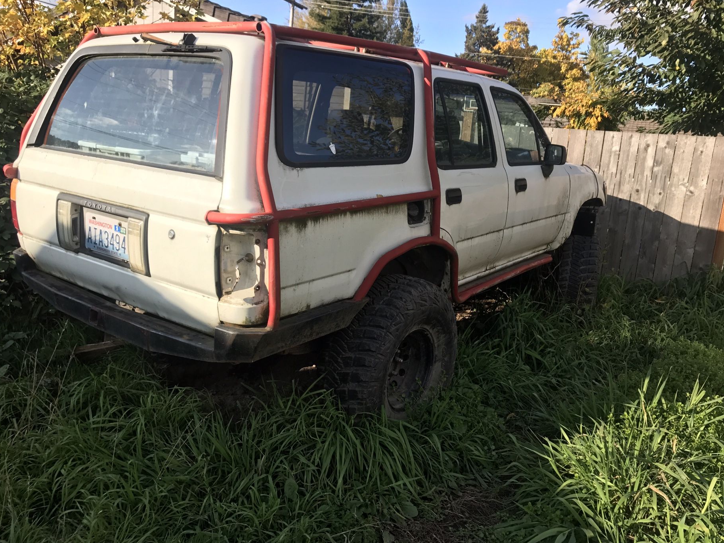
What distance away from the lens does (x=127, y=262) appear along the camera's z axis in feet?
8.83

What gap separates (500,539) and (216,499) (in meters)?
1.27

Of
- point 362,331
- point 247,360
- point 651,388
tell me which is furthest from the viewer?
point 651,388

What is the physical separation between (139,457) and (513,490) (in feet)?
6.03

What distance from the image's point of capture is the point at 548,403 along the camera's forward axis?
3.78 metres

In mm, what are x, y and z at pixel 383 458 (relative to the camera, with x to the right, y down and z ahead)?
(107, 918, 2834)

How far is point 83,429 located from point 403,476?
1.58 m

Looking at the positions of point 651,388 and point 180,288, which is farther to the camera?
point 651,388

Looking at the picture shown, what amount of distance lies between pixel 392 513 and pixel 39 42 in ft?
16.9

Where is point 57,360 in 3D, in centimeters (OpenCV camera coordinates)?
(-178, 52, 337)

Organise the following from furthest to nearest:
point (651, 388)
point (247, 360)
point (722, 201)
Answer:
1. point (722, 201)
2. point (651, 388)
3. point (247, 360)

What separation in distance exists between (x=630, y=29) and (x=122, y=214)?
718cm

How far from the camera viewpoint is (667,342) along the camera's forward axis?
434 centimetres

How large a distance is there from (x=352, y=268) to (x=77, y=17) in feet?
13.8

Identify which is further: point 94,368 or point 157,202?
point 94,368

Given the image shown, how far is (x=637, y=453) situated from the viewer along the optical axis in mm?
2809

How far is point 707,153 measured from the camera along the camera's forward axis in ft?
18.5

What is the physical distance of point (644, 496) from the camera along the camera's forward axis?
2.57m

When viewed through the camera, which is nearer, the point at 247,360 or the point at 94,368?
the point at 247,360

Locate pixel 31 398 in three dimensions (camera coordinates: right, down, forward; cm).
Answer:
(-168, 64, 293)

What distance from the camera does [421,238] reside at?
3.23 metres

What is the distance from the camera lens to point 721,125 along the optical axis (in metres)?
7.81

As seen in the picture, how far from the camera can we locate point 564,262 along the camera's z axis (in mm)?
5268
